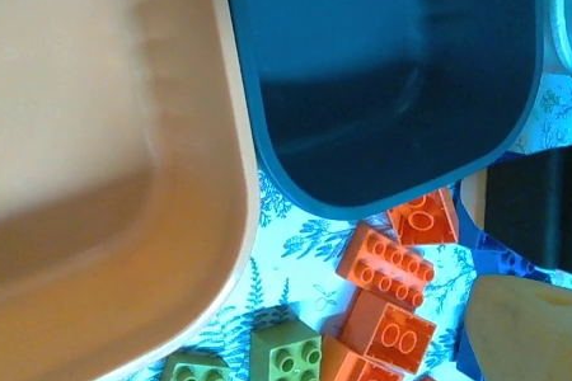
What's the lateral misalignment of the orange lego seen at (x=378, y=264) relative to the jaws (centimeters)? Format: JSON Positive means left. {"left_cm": -9.1}
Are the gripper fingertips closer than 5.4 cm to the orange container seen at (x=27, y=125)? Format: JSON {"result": false}
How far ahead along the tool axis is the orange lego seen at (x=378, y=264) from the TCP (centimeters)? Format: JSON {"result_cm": 14.6}
